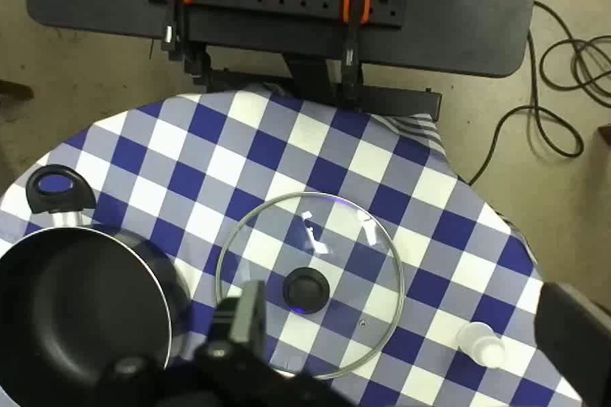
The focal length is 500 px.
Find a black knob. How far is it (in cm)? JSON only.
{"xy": [305, 289], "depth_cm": 57.8}
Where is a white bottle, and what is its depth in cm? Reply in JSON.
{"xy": [481, 344], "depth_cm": 54.4}
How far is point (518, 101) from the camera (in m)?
1.268
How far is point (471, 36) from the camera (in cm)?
59.9
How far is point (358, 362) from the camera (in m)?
0.634
